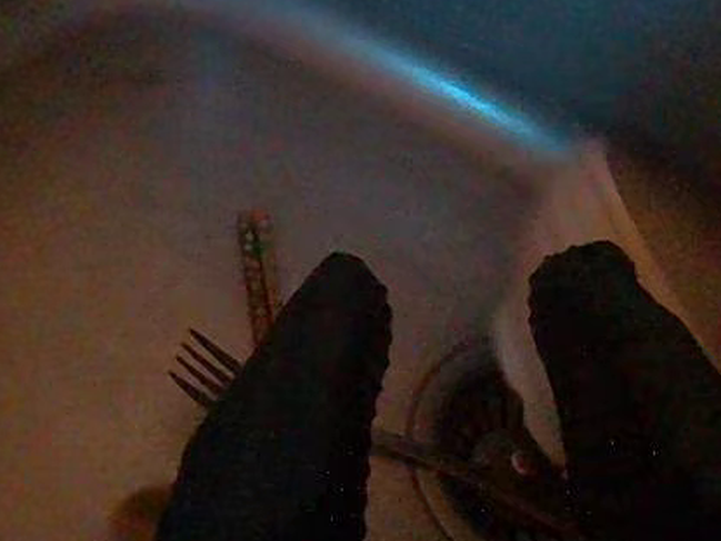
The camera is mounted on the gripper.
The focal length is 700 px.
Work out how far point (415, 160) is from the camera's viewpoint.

35.0 centimeters

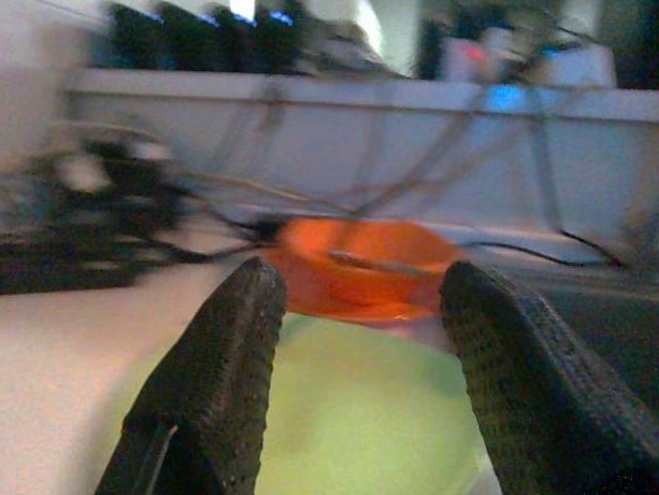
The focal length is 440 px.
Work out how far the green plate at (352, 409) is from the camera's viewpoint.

28.4 centimeters

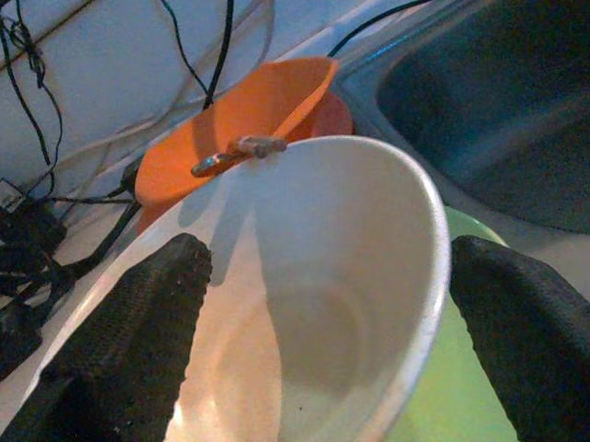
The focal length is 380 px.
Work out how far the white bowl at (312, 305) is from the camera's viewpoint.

14.4 centimeters

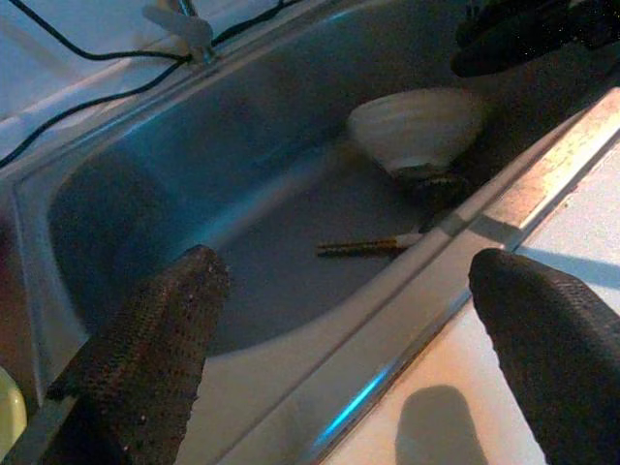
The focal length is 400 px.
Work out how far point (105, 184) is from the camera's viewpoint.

37.3 centimeters

